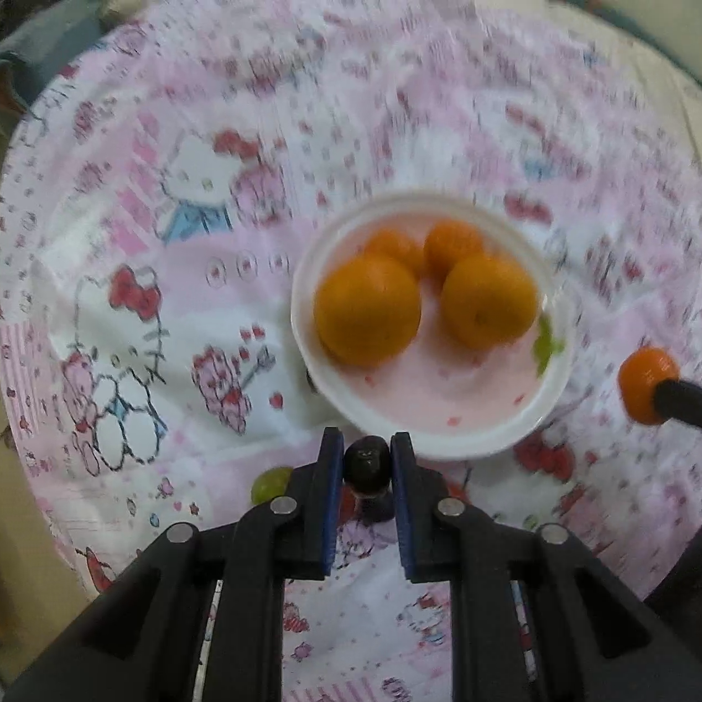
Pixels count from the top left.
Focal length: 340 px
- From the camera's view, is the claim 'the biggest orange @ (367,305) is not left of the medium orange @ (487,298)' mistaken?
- yes
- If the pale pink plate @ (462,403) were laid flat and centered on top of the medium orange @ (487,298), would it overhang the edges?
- yes
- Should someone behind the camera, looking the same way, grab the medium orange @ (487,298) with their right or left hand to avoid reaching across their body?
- right
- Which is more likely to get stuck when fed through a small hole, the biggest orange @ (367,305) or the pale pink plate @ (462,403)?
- the pale pink plate
